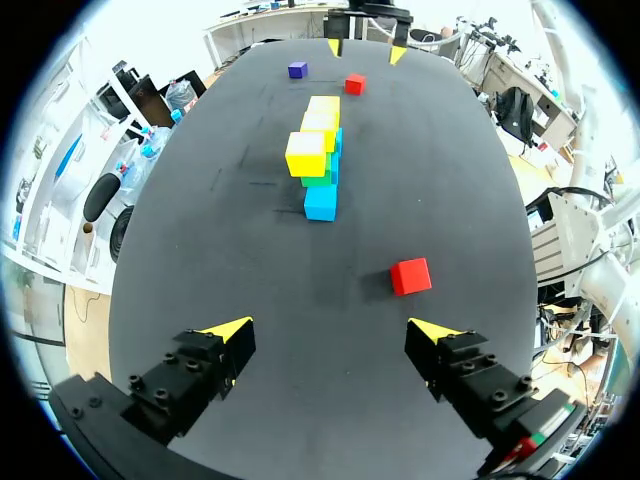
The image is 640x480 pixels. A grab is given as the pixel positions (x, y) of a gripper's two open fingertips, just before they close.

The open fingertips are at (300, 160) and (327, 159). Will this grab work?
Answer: No

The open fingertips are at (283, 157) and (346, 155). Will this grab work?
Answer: Yes

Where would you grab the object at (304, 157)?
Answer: [[287, 133], [350, 164]]

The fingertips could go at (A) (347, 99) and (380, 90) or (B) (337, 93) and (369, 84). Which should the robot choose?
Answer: B

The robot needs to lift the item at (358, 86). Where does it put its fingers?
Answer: [[339, 86], [369, 89]]

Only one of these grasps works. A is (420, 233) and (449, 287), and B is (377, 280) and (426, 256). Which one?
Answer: B

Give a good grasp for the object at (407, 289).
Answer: [[405, 255], [412, 302]]

